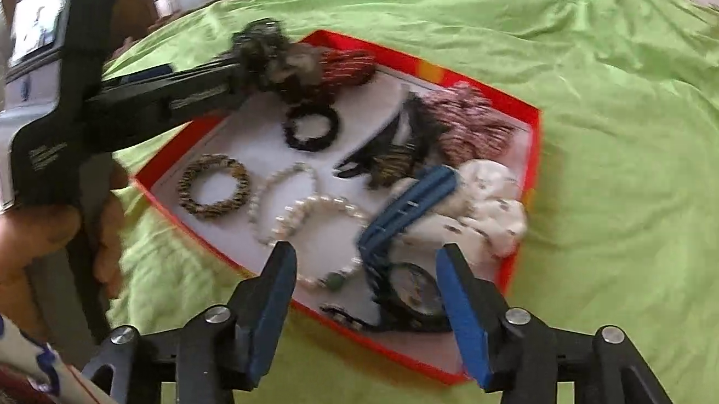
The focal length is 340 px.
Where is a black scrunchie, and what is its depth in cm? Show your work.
Position in the image: (306, 109)
Edge pixels: (284, 123), (339, 131)
Apparent span = sqrt((339 - 284)**2 + (131 - 123)**2) = 56 px
Actual span ~ 4.9 cm
Depth = focal length * actual span / apparent span = 340 * 4.9 / 56 = 29.8 cm
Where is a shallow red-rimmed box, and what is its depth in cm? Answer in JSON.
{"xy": [513, 107], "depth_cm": 31.6}
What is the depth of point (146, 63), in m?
0.377
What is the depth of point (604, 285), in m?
0.201
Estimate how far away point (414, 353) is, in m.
0.171
